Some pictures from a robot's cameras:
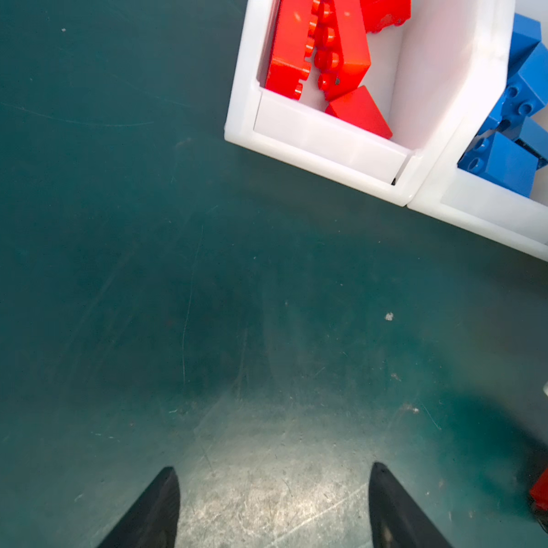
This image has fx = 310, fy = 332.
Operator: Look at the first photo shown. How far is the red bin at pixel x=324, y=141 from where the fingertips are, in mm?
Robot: 153
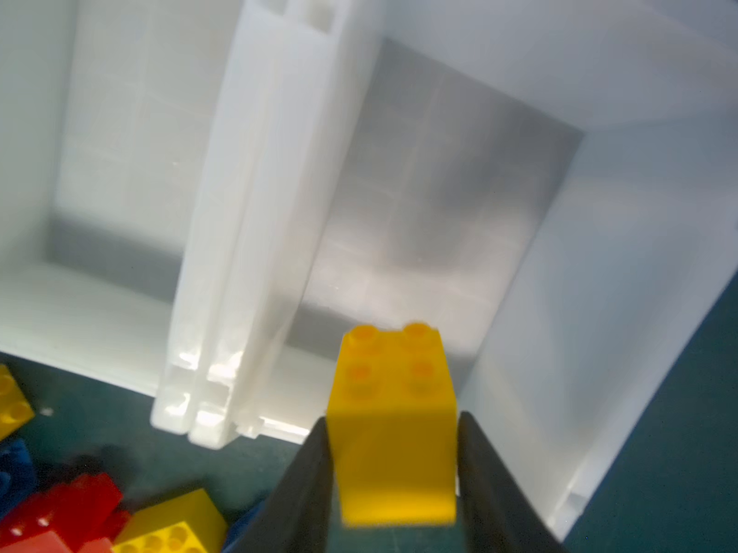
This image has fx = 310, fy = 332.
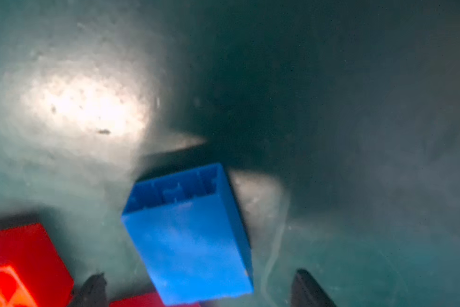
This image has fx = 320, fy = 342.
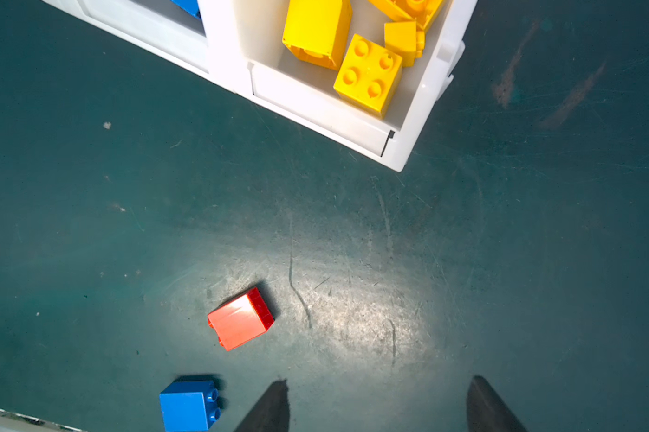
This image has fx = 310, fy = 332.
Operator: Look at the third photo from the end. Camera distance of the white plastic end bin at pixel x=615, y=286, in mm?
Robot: 100
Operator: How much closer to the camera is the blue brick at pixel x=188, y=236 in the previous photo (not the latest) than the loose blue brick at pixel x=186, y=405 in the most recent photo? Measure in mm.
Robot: 158
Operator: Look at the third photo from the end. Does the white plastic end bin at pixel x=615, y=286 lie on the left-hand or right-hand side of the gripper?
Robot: right
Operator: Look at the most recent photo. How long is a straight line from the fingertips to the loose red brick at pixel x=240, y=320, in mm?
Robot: 179
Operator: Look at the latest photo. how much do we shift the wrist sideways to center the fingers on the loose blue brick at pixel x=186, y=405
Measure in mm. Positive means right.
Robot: -148
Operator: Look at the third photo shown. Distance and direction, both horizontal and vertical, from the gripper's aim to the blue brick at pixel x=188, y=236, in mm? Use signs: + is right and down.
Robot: [0, -17]
